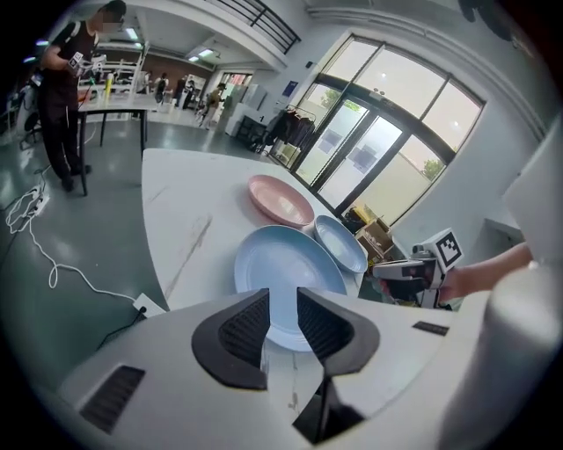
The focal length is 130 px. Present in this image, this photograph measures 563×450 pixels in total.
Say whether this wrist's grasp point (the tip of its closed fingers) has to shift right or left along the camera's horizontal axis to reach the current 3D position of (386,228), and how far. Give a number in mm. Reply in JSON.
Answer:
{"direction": "right", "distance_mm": 1740}

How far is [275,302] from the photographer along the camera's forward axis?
21.4 cm

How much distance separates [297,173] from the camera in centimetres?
333.7

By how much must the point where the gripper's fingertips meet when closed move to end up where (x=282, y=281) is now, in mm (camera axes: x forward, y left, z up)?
(143, 9, -62)

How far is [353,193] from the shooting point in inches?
103.88

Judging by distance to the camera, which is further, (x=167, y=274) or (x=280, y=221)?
(x=280, y=221)

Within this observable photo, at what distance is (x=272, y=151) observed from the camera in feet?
12.04

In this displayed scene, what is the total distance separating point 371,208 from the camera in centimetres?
248.9

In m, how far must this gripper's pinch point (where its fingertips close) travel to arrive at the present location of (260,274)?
0.14

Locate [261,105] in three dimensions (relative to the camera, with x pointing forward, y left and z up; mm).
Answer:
(3166, 637, 3550)

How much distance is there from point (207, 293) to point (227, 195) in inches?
10.04

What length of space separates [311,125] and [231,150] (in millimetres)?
1882

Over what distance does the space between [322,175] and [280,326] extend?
3.19 metres

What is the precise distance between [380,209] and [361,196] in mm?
488

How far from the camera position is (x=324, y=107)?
253.9 cm

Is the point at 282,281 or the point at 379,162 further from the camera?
the point at 379,162

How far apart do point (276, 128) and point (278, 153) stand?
91.2cm

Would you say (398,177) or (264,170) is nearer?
(264,170)

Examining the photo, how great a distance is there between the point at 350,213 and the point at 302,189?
2.11m

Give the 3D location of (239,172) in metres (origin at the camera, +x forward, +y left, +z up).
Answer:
(0.470, 0.163, 0.193)

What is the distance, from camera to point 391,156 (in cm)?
202.3

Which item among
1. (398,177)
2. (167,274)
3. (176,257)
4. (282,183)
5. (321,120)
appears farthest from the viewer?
(321,120)

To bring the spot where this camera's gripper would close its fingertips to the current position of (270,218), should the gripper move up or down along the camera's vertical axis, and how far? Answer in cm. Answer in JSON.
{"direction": "up", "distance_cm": 6.9}

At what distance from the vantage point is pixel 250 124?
10.621ft

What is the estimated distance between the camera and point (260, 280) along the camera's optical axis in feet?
0.75

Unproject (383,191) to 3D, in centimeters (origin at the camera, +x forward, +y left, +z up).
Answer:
(228.3, -201.3, 66.2)

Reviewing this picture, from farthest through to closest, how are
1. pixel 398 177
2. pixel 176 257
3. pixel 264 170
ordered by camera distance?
pixel 398 177 > pixel 264 170 > pixel 176 257
